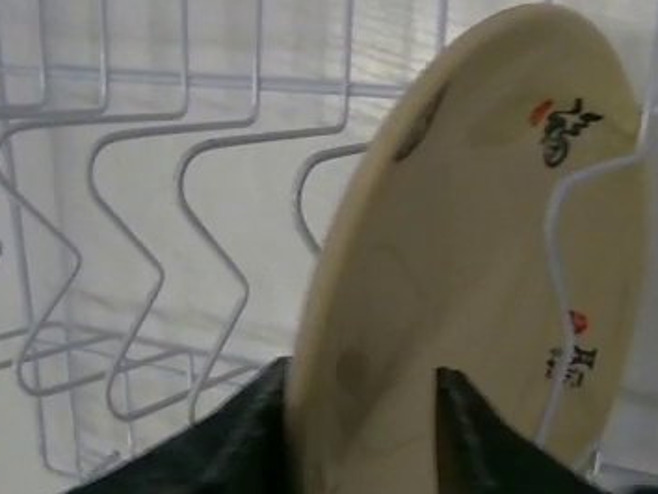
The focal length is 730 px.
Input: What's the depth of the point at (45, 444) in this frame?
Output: 35.8 centimeters.
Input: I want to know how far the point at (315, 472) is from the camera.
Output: 12.2 centimeters.
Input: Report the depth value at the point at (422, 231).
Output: 14.8 centimeters.
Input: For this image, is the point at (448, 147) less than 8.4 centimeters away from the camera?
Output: No.
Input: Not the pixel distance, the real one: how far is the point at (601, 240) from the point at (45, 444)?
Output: 28.2 centimeters.
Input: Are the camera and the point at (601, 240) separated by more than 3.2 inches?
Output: Yes.
